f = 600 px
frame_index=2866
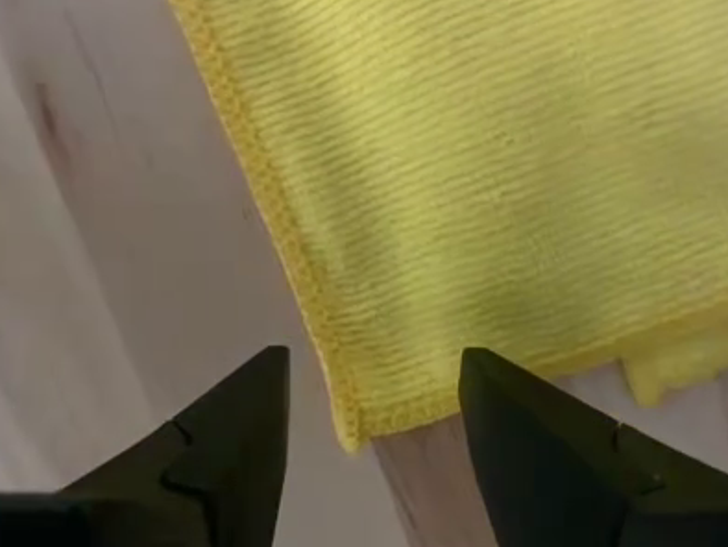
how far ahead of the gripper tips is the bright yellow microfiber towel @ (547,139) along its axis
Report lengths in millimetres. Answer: About 19 mm.
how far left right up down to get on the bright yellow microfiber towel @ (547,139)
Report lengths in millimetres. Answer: 31 mm right, 40 mm up.
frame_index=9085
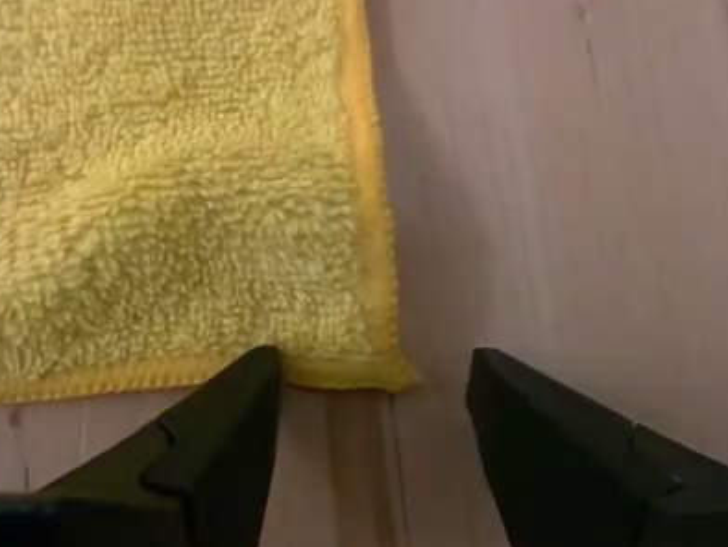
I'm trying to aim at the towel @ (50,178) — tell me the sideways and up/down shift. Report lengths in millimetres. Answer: 60 mm left, 35 mm up.
